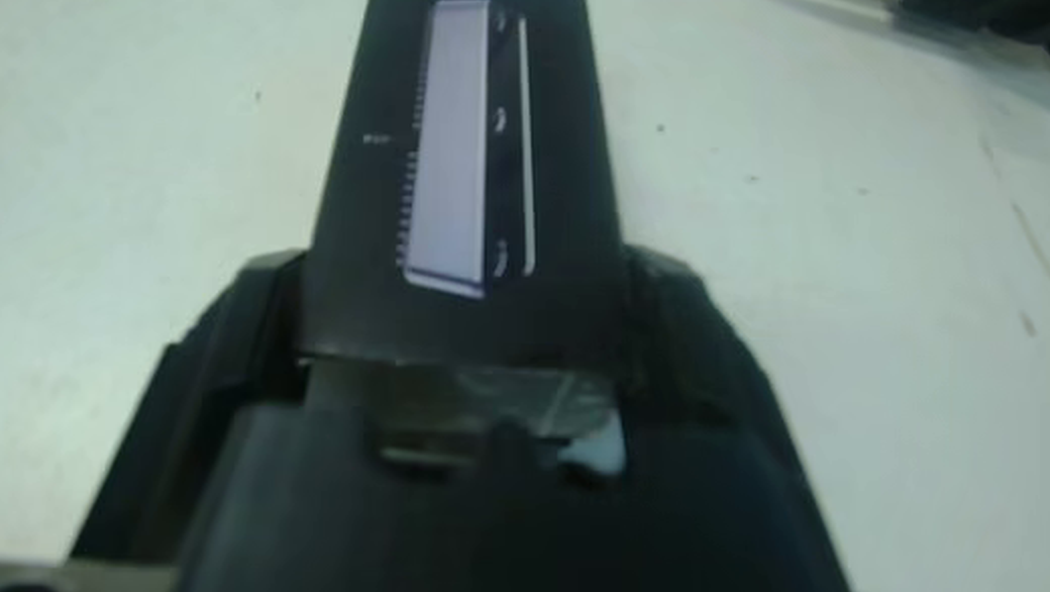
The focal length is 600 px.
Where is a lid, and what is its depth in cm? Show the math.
Pixel: (463, 168)
Edge pixels: (331, 165), (611, 181)
Size in the image = √((611 − 331)² + (181 − 165)²) = 280 px
Physical size ≈ 5.5 cm
Depth = focal length × physical size / size in the image = 600 × 5.5 / 280 = 11.8 cm
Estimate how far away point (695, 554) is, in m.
0.050
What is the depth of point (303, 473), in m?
0.054
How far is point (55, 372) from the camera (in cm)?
13.6
